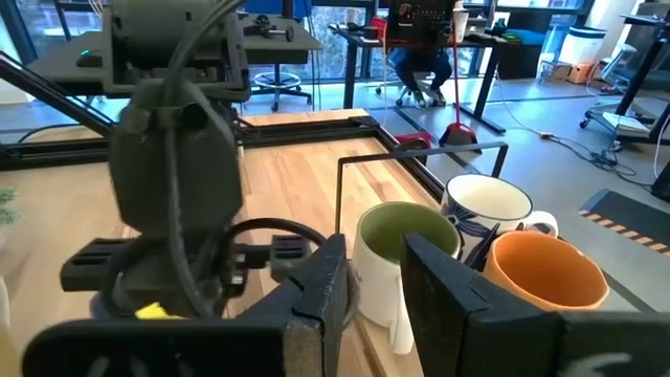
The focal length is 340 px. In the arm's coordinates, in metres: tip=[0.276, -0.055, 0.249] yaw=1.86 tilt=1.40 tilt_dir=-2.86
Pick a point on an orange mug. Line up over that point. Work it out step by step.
Orange mug: pixel (538, 266)
Spot straight below the gripper: below the image
Offset right in the image ~ 0.180 m
Offset up in the image ~ 0.149 m
Image right, in the arm's axes = (cos(yaw), sin(yaw)) = (cos(1.86), sin(1.86)) = (-0.285, 0.958)
Image up, in the arm's axes = (-sin(yaw), cos(yaw)) = (-0.958, -0.285)
Move = offset right * image right + offset up * image up = 0.180 * (-0.285, 0.958) + 0.149 * (-0.958, -0.285) = (-0.194, 0.130) m
Target = tip + move = (0.276, -0.055) + (-0.194, 0.130) = (0.082, 0.075) m
Length of the move = sqrt((-0.194)**2 + 0.130**2) = 0.234 m
Lined up before moving (within 0.02 m)? 0.234 >= 0.02, so no
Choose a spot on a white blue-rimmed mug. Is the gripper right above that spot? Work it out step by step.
White blue-rimmed mug: pixel (485, 203)
Spot straight below the gripper: below the image
Offset right in the image ~ 0.138 m
Offset up in the image ~ 0.199 m
Image right, in the arm's axes = (cos(yaw), sin(yaw)) = (cos(1.86), sin(1.86)) = (-0.285, 0.958)
Image up, in the arm's axes = (-sin(yaw), cos(yaw)) = (-0.958, -0.285)
Move = offset right * image right + offset up * image up = 0.138 * (-0.285, 0.958) + 0.199 * (-0.958, -0.285) = (-0.230, 0.075) m
Target = tip + move = (0.276, -0.055) + (-0.230, 0.075) = (0.046, 0.020) m
Length of the move = sqrt((-0.230)**2 + 0.075**2) = 0.242 m
Lined up (within 0.02 m)? 0.242 >= 0.02, so no
